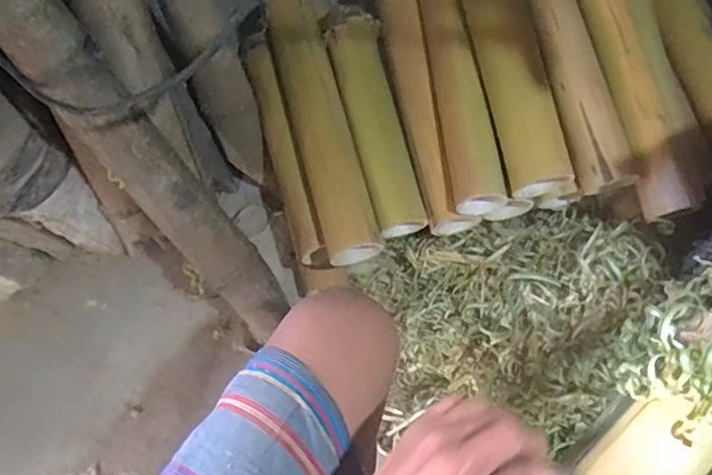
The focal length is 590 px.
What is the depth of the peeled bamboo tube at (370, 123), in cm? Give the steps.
Opposite edges: (345, 9), (404, 235)
Physical span: about 33.1 cm
Span in the image = sqrt((404 - 345)^2 + (235 - 9)^2) = 234 px
Distance from the camera = focal length * physical span / span in the image = 590 * 33.1 / 234 = 83.5 cm
